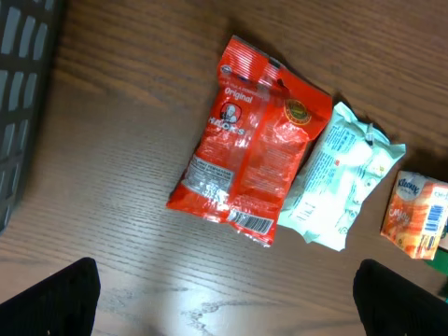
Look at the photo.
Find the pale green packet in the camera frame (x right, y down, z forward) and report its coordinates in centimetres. (12.0, -0.6, 28.4)
